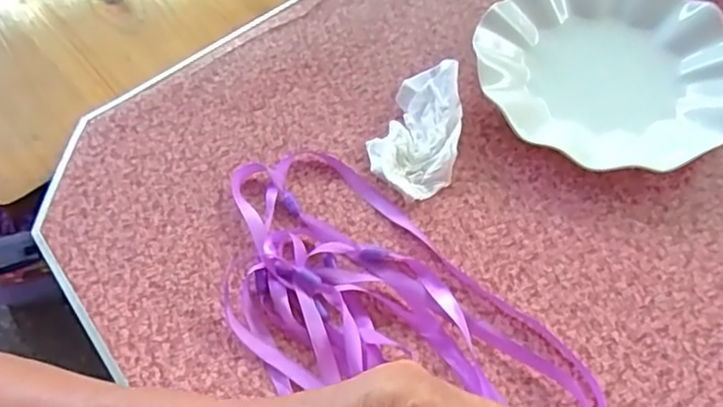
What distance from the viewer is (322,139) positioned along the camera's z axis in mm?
435

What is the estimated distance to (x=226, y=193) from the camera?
41.8cm

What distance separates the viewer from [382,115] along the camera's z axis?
44.2 cm

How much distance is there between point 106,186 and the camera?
0.430 metres

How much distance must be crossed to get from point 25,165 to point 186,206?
0.502 feet

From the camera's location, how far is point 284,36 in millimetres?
483

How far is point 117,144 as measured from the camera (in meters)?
0.445

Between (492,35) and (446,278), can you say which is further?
(492,35)

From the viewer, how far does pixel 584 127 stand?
1.372 feet

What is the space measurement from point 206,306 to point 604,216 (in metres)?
0.261

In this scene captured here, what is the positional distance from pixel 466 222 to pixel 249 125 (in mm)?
173

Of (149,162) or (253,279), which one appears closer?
(253,279)

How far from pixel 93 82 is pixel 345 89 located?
0.228 metres

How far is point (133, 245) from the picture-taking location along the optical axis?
1.319ft

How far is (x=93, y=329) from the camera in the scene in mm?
376

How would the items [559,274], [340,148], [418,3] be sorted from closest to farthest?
[559,274] → [340,148] → [418,3]

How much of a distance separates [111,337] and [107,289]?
0.108ft

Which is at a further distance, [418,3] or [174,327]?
[418,3]

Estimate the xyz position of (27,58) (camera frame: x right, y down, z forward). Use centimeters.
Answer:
(-29.8, -13.0, 55.0)

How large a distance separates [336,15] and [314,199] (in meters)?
0.170

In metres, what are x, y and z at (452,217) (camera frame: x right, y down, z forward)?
(0.060, 0.009, 0.396)

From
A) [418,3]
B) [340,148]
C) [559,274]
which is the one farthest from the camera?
[418,3]

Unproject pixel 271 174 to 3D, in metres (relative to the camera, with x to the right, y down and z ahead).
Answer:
(-0.060, -0.020, 0.410)
